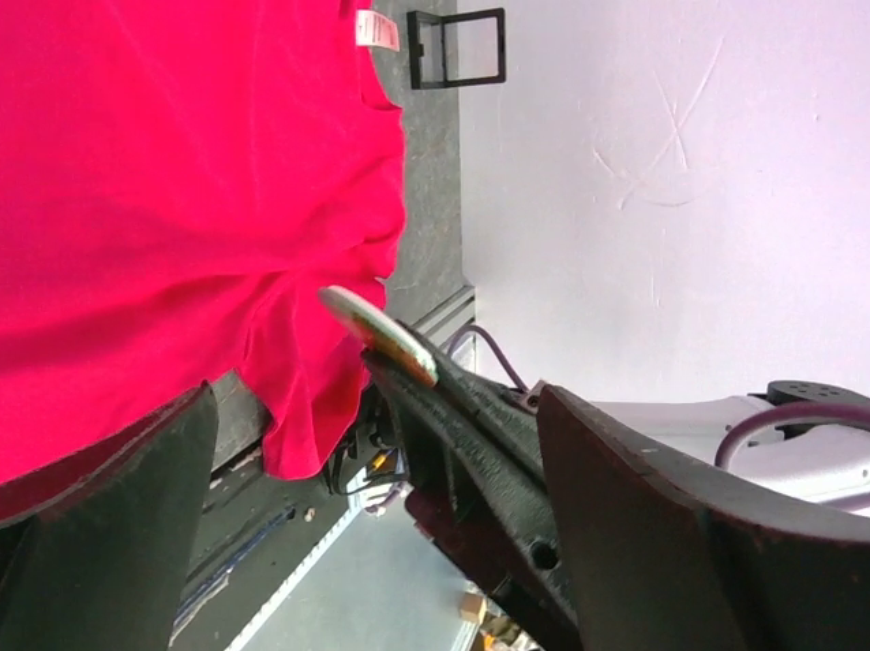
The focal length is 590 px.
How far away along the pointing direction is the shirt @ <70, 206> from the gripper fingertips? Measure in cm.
Approx. 12.4 cm.
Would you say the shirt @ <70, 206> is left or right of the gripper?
The shirt @ <70, 206>? left.
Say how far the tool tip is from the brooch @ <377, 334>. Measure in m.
0.027 m, roughly.
